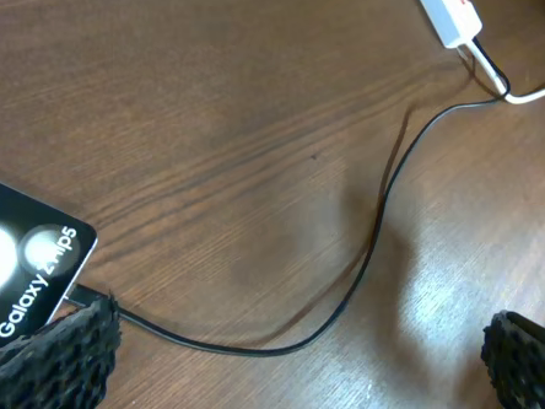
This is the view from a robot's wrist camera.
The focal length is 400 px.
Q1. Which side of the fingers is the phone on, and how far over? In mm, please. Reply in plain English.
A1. My estimate is 153 mm left.

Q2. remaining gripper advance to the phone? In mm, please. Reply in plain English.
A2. Approximately 94 mm.

